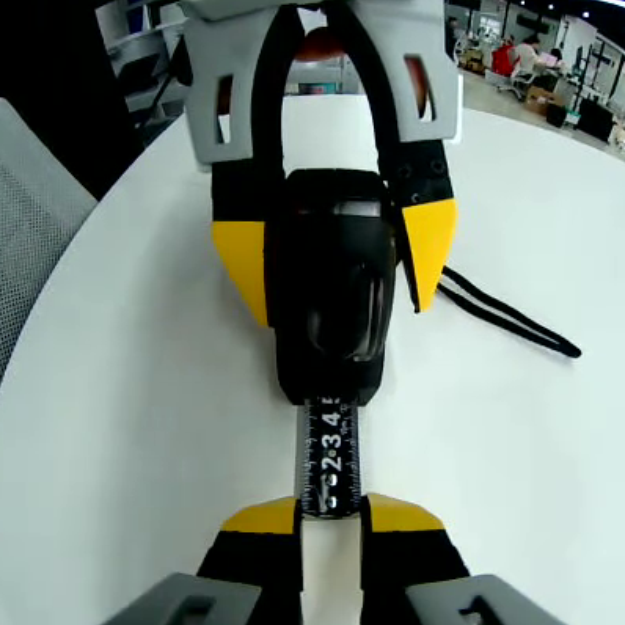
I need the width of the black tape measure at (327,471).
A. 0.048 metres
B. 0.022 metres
B

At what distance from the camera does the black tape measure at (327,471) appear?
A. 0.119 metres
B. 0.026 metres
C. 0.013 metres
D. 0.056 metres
A

